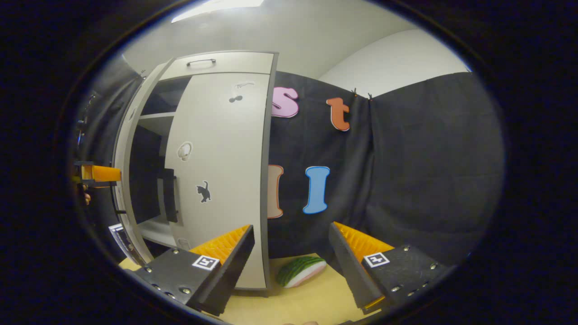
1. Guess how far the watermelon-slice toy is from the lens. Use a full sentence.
The watermelon-slice toy appears at a camera distance of 20.6 inches.
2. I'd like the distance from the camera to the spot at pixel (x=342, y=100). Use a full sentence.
In this image, the depth of the spot at pixel (x=342, y=100) is roughly 34.3 inches.
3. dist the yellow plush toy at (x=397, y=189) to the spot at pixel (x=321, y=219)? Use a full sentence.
I can't find the yellow plush toy in this picture.
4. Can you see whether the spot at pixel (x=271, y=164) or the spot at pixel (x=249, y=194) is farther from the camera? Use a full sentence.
In this photo, of the spot at pixel (x=271, y=164) and the spot at pixel (x=249, y=194), the more distant one is the spot at pixel (x=271, y=164).
